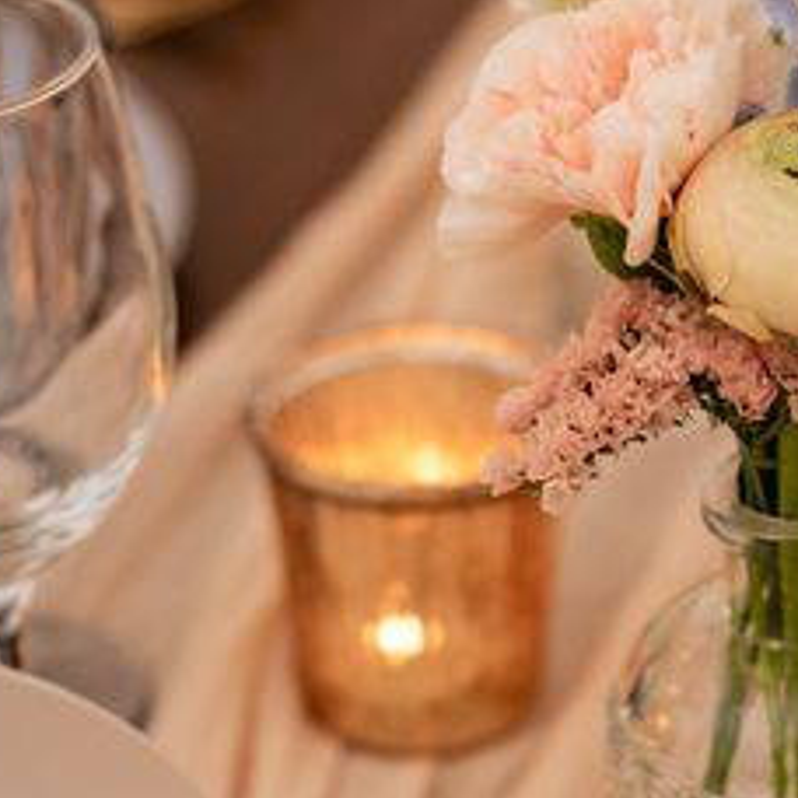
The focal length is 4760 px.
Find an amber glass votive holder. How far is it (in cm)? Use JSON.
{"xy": [407, 537], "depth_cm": 87.1}
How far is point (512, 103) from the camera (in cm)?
71.5
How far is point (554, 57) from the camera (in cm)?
71.2
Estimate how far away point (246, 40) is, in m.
1.120
